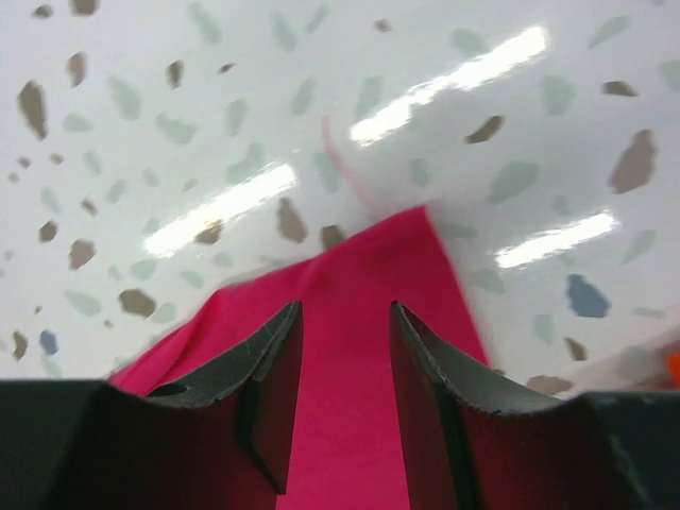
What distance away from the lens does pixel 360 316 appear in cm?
18.7

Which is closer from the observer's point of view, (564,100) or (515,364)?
(564,100)

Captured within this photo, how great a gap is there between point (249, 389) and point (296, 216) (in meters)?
0.115

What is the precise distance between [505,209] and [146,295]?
0.575ft

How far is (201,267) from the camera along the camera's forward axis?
19.9 centimetres

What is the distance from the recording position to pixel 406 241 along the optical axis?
0.173 m

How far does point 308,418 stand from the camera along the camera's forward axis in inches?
8.13

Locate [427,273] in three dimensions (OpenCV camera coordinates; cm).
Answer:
(3.3, 0.5, 17.5)

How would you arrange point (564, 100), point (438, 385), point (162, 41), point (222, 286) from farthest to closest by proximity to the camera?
point (222, 286) > point (162, 41) > point (564, 100) > point (438, 385)

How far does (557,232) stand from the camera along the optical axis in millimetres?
161

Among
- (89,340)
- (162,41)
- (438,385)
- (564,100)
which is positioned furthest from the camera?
(89,340)

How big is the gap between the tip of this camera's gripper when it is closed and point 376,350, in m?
0.048

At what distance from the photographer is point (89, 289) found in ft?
0.715

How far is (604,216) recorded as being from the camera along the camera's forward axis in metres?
0.155

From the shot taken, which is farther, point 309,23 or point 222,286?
point 222,286

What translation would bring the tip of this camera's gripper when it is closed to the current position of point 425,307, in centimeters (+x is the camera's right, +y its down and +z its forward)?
(3.4, 0.2, 3.0)

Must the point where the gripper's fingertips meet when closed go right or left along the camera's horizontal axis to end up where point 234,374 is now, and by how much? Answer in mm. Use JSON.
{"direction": "left", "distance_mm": 21}

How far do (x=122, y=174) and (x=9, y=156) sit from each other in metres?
0.064

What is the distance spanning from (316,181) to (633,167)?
4.69 inches

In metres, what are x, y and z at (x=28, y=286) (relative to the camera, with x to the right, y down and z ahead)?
(-0.176, 0.014, 0.226)

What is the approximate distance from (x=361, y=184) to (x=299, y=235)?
0.118 feet

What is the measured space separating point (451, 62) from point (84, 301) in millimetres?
213

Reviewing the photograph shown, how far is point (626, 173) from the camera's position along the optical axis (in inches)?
5.89

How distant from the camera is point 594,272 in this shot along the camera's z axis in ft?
0.533

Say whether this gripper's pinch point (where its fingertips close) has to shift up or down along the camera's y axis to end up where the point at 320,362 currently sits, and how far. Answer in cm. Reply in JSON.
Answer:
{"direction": "down", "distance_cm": 2.9}

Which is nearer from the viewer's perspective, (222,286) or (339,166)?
(339,166)

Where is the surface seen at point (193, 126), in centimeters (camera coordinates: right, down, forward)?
(-6.7, -5.8, 17.9)
